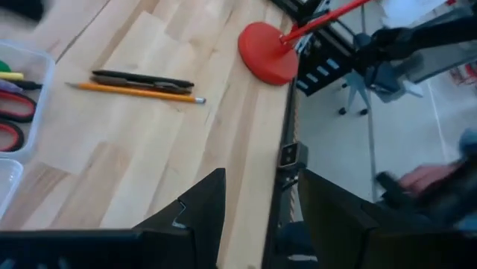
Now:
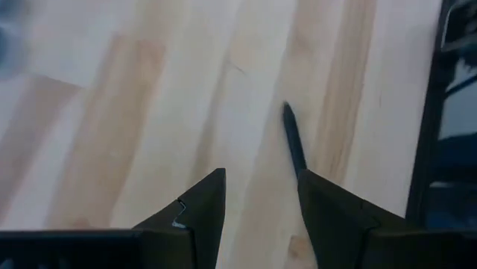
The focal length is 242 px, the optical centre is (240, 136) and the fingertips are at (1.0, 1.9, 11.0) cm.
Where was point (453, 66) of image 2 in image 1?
[284, 176]
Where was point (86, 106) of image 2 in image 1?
[73, 186]
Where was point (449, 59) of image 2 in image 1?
[282, 172]
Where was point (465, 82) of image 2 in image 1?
[288, 185]
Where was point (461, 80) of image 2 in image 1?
[287, 183]
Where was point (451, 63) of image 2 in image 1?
[283, 174]
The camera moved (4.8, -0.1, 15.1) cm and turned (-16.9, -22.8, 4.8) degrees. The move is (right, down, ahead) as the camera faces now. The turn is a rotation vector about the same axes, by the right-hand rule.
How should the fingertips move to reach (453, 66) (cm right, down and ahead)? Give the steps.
In image 1: (284, 176)
Lens distortion: small
Corrected for the turn = (284, 176) rotated by (16.9, 22.8, -4.8) degrees = (399, 95)
Parallax in x = 399 − 453 = -54 px
Pixels from centre = 399 − 240 = 159 px
Depth = (focal length × move right − pixels from centre × move ahead) / parallax = (242 × 4.8 − 159 × 15.1) / (-54) = (1161.6 − 2400.9) / (-54) = -1239.3 / (-54) = 22.9 cm
Right of the camera ≈ 20.4 cm
Down from the camera ≈ -6.7 cm
From the fingertips = (right, down, depth) − fingertips = (20.4, -6.7, 22.9) − (1.0, 1.9, 11.0) = (19.4, -8.6, 11.9) cm
Between the fingers? no
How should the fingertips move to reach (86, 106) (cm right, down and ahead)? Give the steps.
In image 1: (73, 186)
Lens distortion: small
Corrected for the turn = (73, 186) rotated by (16.9, 22.8, -4.8) degrees = (193, 119)
Parallax in x = 193 − 86 = 107 px
Pixels from centre = 193 − 240 = -47 px
Depth = (focal length × move right − pixels from centre × move ahead) / parallax = (242 × 4.8 − (-47) × 15.1) / 107 = (1161.6 − (-709.7)) / 107 = 1871.3 / 107 = 17.5 cm
Right of the camera = (x − centre x) × depth / focal length = (86 − 240) × 17.5 / 242 = -11.1 cm
Down from the camera = (y − centre y) × depth / focal length = (106 − 136) × 17.5 / 242 = -2.2 cm
From the fingertips = (right, down, depth) − fingertips = (-11.1, -2.2, 17.5) − (1.0, 1.9, 11.0) = (-12.1, -4.1, 6.5) cm
Between the fingers? no
